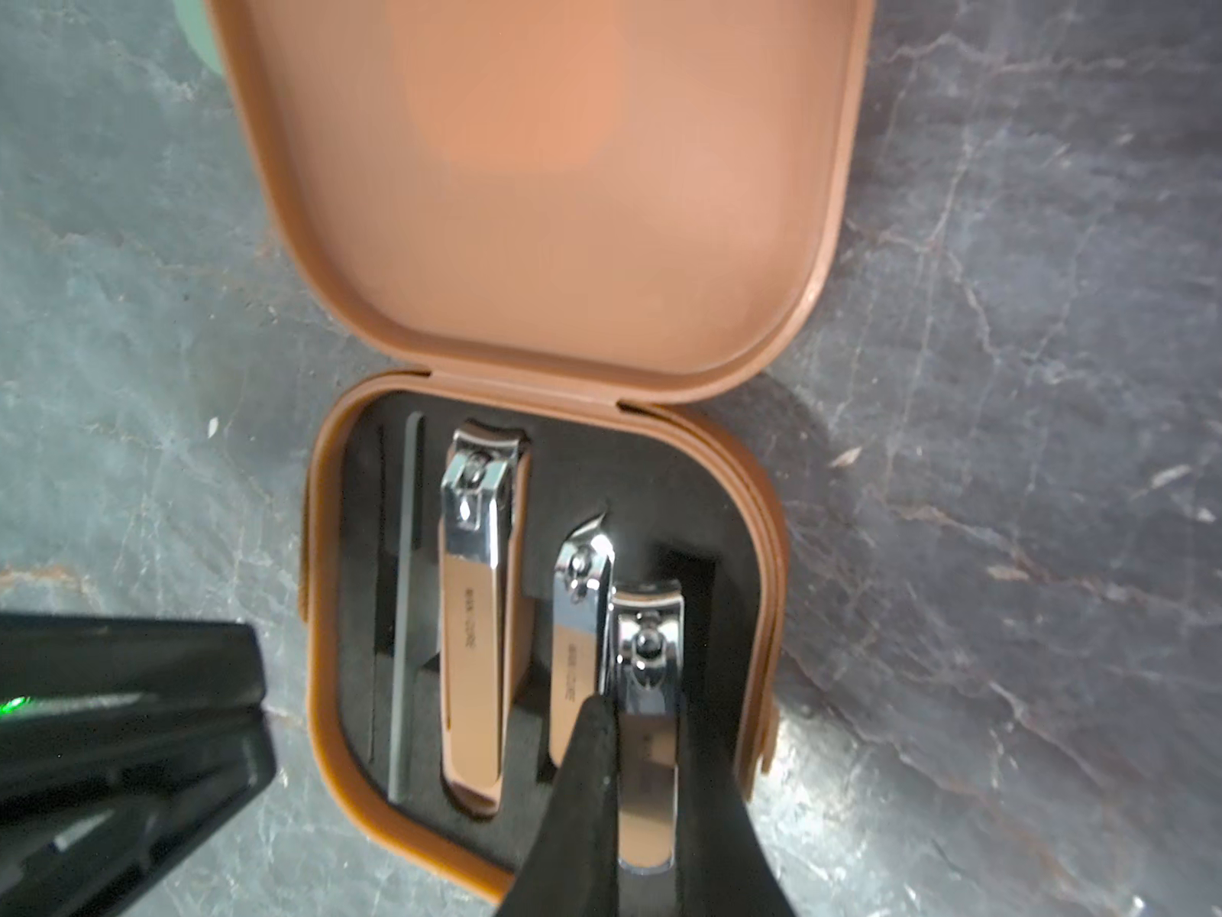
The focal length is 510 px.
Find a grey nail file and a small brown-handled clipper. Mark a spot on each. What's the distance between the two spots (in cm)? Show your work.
Grey nail file: at (409, 536), depth ≈ 11.7 cm
Small brown-handled clipper: at (486, 616), depth ≈ 10.9 cm
Difference across the image ≈ 2.5 cm
Depth difference = 11.7 - 10.9 = 0.8 cm
Distance = √(difference across the image² + depth difference²) = √(2.5² + 0.8²) = 2.6 cm
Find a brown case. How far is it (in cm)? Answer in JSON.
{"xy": [557, 179], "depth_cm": 8.7}
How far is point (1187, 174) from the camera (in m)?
0.080
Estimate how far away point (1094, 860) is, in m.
0.094
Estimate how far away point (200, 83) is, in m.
0.144
